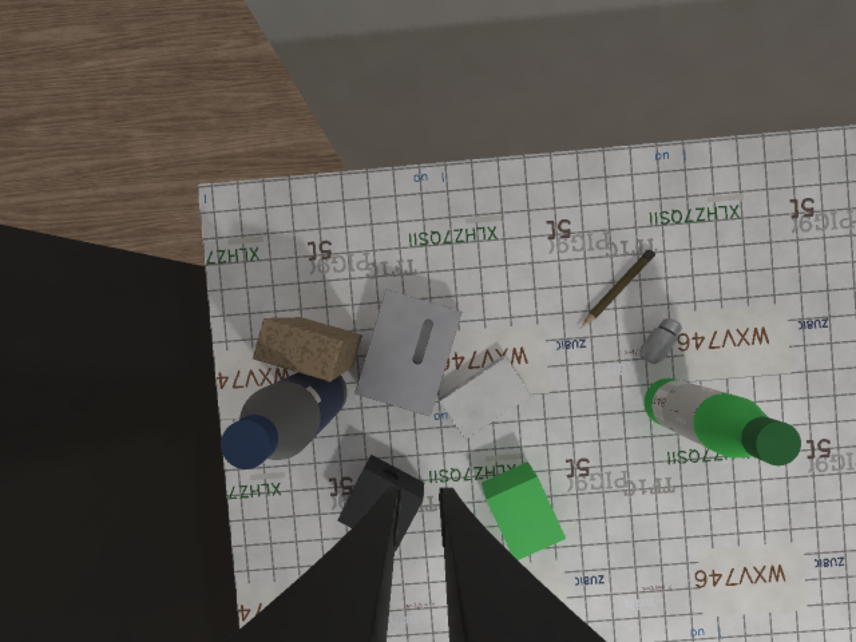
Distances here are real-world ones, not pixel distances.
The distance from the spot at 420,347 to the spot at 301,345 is 4.6 inches.
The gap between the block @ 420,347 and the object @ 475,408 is 0.2 inches.
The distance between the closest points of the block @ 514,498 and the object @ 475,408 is 2.0 inches.
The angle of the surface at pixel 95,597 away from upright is 0°.
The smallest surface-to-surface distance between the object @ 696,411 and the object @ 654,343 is 0.8 inches.
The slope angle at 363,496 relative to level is 0°.
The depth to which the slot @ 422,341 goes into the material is 0.5 inches.
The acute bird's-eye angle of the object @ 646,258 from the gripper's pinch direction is 48°.
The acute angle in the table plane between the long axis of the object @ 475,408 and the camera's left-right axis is 34°.
